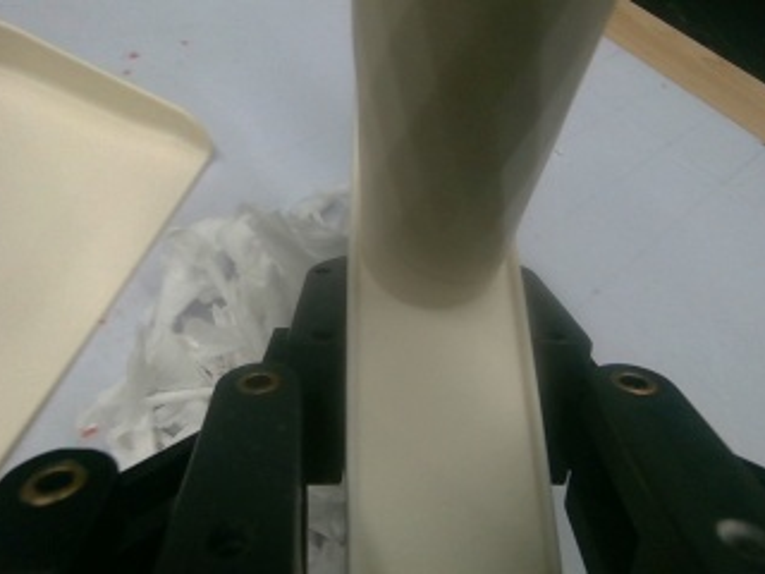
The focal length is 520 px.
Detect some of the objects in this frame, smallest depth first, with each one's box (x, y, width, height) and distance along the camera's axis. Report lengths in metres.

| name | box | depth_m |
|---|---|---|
| cream plastic tray | [347, 244, 215, 330] | 0.086 |
| crumpled white plastic bag | [79, 191, 270, 383] | 0.170 |

